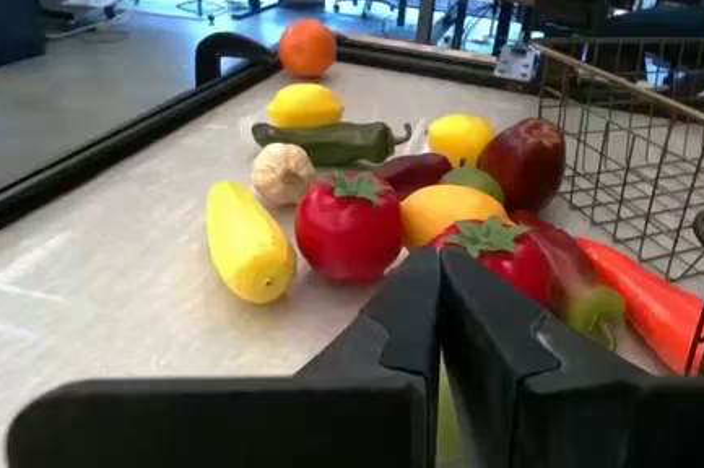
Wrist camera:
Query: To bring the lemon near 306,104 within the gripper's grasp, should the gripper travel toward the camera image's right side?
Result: no
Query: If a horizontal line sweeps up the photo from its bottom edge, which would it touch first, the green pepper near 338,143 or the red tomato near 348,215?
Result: the red tomato
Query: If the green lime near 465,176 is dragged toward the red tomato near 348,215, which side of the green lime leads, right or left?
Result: left
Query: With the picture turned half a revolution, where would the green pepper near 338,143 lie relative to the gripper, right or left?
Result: right
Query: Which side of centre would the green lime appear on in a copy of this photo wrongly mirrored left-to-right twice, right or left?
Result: right
